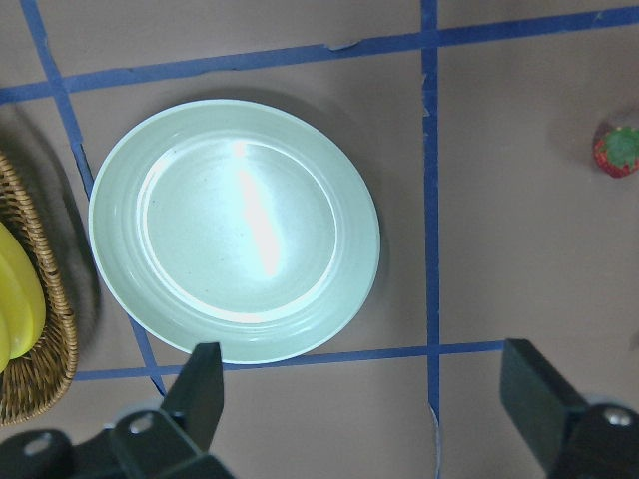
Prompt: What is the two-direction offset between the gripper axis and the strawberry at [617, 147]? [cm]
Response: 16.3 centimeters right and 6.7 centimeters up

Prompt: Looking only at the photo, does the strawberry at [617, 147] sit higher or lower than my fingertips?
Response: higher

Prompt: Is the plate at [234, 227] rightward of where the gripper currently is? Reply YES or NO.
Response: NO

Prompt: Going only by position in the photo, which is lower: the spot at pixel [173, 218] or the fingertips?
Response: the fingertips

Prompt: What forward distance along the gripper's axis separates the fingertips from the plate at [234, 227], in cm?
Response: approx. 17.7 centimeters

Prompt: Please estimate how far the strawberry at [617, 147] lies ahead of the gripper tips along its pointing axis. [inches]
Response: approx. 5.8 inches

